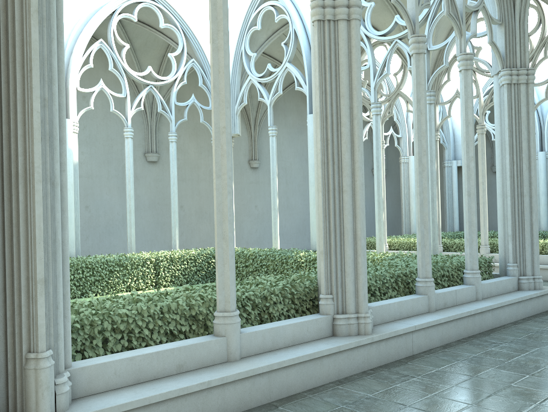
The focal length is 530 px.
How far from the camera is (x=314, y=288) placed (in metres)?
6.26

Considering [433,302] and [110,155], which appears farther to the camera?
[110,155]

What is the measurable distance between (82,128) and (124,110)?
1.63m

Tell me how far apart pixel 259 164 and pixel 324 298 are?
53.6 feet

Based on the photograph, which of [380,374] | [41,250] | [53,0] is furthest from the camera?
[380,374]

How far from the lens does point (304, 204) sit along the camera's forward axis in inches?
927

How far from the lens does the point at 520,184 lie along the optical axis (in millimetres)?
8986

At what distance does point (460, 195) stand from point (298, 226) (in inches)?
299

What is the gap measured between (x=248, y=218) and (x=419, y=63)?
48.2ft

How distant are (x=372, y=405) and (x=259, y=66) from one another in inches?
676

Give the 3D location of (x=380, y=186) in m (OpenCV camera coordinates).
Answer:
(2.26, -0.40, 11.33)

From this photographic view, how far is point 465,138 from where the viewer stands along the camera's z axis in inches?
317

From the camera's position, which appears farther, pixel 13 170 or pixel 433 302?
pixel 433 302

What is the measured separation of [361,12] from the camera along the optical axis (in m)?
5.95

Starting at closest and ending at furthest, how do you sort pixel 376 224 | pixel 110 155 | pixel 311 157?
pixel 376 224
pixel 311 157
pixel 110 155

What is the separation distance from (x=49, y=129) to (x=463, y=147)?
624 cm

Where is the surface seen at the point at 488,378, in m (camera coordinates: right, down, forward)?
(2.14, 1.72, 5.29)

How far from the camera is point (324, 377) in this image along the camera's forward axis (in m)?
5.26

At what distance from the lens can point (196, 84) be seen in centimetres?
2000

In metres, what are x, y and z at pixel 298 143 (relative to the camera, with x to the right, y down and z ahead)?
(1.06, -2.73, 23.43)

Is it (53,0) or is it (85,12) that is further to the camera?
(85,12)

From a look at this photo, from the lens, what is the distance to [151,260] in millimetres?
12657

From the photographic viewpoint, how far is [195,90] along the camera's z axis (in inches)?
785
